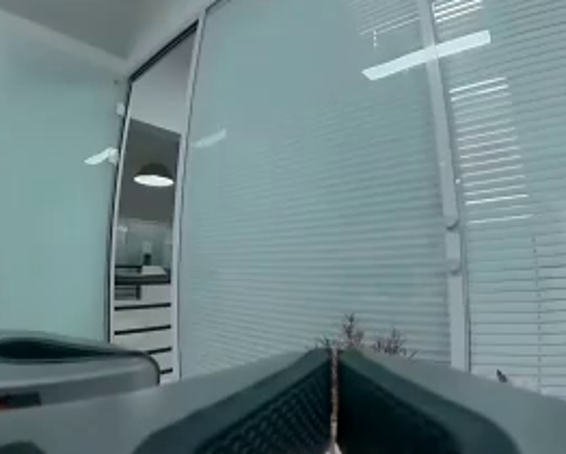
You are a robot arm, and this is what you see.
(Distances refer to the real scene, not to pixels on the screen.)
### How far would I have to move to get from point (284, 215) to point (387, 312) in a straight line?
41.6 cm

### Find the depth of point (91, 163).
192.3 cm

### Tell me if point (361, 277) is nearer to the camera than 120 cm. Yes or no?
Yes

